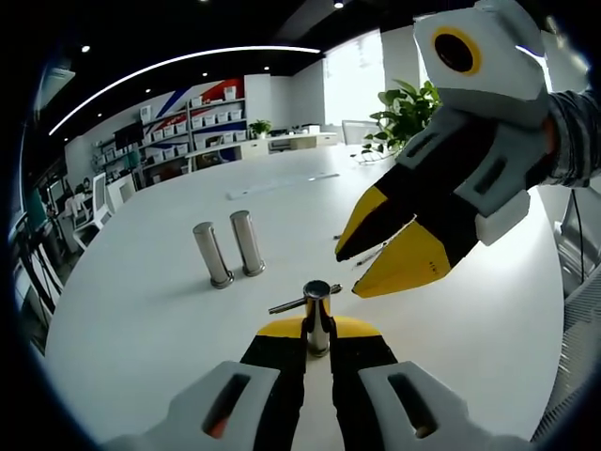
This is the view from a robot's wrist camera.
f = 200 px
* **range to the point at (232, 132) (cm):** 418.4
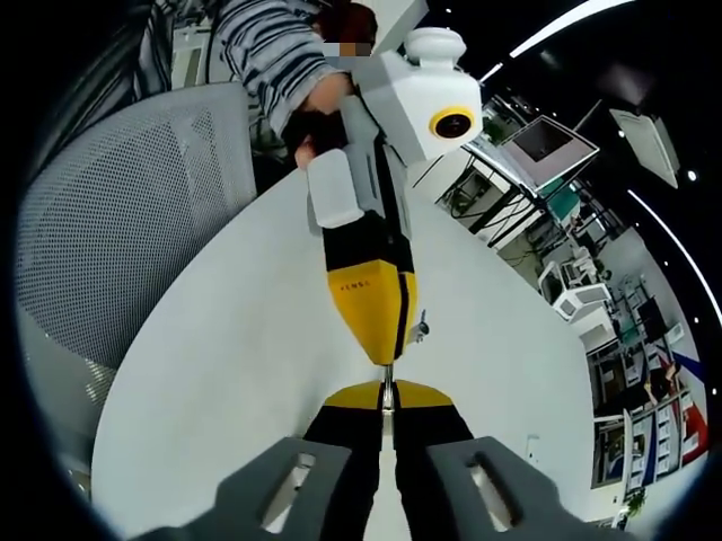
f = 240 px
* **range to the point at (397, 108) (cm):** 10.3
